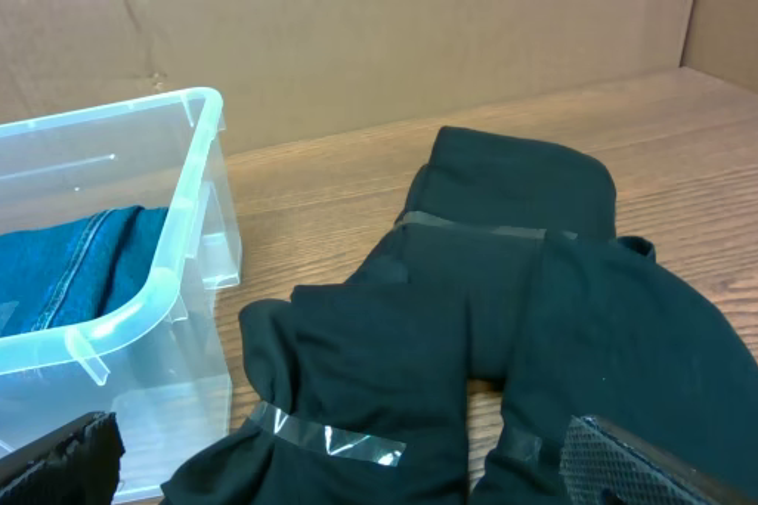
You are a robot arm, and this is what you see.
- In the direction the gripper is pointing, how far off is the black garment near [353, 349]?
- 14.5 centimetres.
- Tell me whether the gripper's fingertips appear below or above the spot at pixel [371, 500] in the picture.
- Above.
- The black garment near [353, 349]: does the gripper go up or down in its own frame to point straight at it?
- Down.
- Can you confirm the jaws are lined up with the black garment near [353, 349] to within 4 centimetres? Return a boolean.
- False
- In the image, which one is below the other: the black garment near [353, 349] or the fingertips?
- The fingertips.
